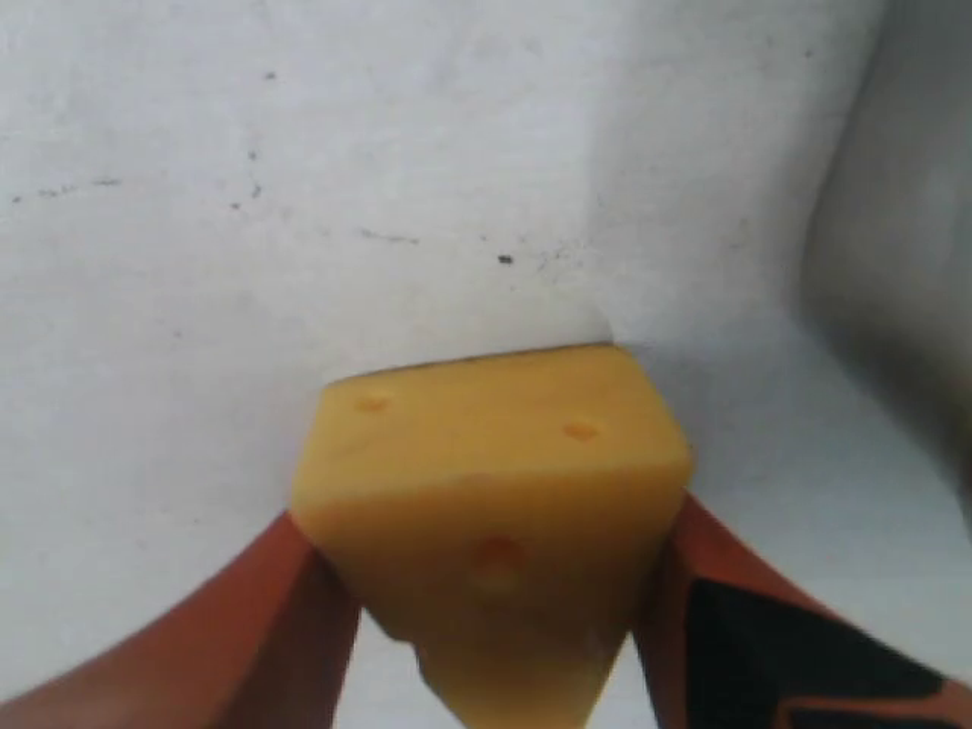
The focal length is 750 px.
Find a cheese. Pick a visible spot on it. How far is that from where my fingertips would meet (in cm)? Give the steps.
Where the fingertips would meet: pixel (494, 529), depth ≈ 12.0 cm
Cheese: pixel (486, 471), depth ≈ 8.7 cm
Forward = object depth − fingertip depth = 8.7 − 12.0 = -3.3 cm
Right of the fingertips ≈ -0.1 cm
Down from the fingertips ≈ -1.5 cm
Total distance = √(forward² + right² + down²) = √((-3.3)² + (-0.1)² + (-1.5)²) = 3.6 cm
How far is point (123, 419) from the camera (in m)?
0.115
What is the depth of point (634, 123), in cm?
10.6
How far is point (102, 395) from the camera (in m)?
0.113
